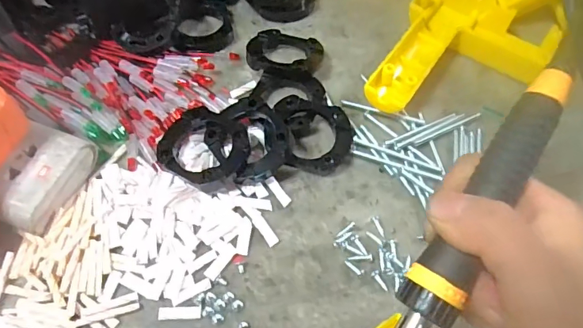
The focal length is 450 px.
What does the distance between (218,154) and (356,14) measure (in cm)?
19.2

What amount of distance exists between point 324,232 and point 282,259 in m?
0.031

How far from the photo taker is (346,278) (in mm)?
266

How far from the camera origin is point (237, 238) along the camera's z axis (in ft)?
0.895

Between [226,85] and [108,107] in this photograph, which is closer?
[108,107]

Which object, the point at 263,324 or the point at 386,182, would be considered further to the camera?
the point at 386,182

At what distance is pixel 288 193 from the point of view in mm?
294

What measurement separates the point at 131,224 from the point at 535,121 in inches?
8.80

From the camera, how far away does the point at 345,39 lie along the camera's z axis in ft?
1.248

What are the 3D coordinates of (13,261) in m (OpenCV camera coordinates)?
(-0.157, 0.055, 0.254)

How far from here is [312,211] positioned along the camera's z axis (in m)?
0.288

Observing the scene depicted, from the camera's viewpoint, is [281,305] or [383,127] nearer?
[281,305]

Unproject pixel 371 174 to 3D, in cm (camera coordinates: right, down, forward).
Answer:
(5.4, 0.7, 30.6)

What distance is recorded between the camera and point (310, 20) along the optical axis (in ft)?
1.277

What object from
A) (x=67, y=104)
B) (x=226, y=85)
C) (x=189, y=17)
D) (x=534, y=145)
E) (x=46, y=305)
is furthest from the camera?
(x=189, y=17)

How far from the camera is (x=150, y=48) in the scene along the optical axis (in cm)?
33.5

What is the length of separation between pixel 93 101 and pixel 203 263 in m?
0.136

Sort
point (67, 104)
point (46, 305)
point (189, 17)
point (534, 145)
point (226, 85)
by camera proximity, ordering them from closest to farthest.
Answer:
point (534, 145) → point (46, 305) → point (67, 104) → point (226, 85) → point (189, 17)

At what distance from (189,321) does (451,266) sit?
145 mm

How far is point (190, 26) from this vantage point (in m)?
0.376

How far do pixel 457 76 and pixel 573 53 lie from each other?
0.305ft

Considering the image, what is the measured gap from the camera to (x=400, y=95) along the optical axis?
31.8 centimetres

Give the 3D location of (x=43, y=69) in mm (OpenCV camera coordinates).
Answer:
(-176, -67, 318)
